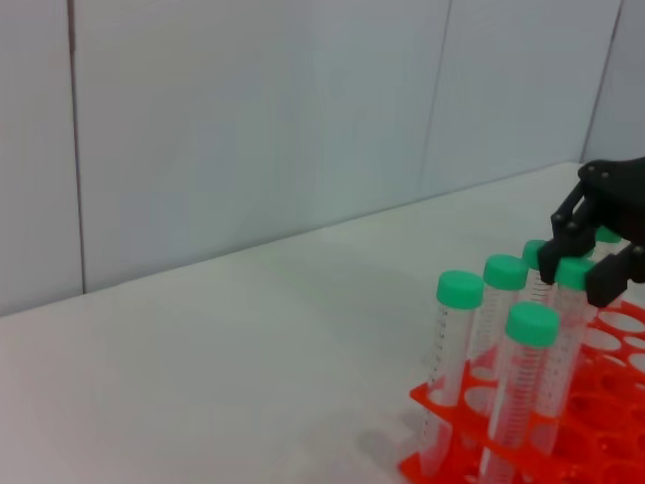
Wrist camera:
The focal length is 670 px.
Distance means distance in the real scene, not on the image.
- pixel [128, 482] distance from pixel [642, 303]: 449 millimetres
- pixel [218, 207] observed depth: 571 millimetres
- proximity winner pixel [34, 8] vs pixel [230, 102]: Pixel [34, 8]
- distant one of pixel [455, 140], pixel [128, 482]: Pixel [455, 140]
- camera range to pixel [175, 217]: 546 millimetres
